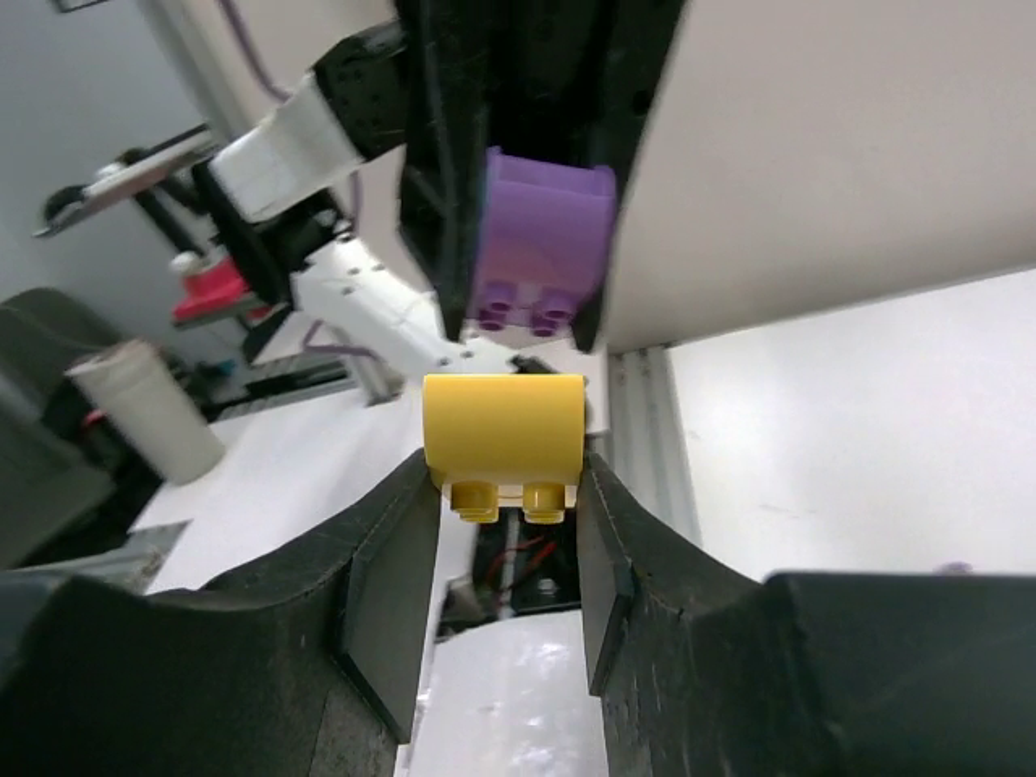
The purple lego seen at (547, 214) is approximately 1.3 in in width.
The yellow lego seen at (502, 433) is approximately 1.2 in in width.
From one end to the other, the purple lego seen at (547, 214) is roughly 1.9 in.
